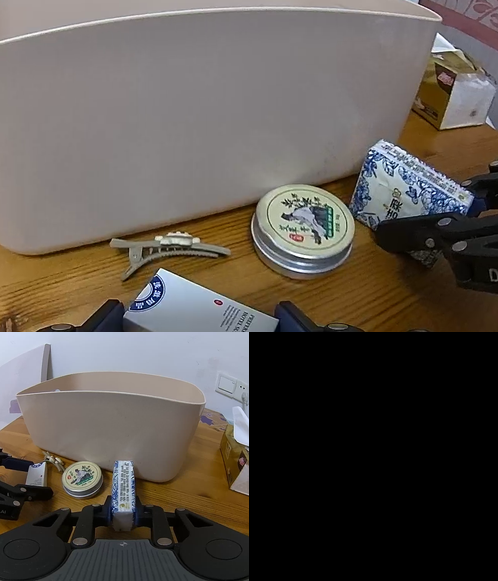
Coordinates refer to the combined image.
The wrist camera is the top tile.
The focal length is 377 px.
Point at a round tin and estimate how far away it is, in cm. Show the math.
Position in the image: (302, 229)
Edge pixels: (251, 231), (355, 231)
Apparent size = 355 - 251 = 104 px
Physical size ~ 5.4 cm
Depth = focal length * physical size / apparent size = 377 * 5.4 / 104 = 19.6 cm
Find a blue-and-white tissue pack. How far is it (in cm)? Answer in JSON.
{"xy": [403, 191], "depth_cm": 17.9}
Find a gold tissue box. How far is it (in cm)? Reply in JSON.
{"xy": [453, 96], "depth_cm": 27.9}
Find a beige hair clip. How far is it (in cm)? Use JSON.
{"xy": [169, 244], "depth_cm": 18.5}
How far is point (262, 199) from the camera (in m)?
0.196
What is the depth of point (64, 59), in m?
0.113
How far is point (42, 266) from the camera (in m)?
0.189
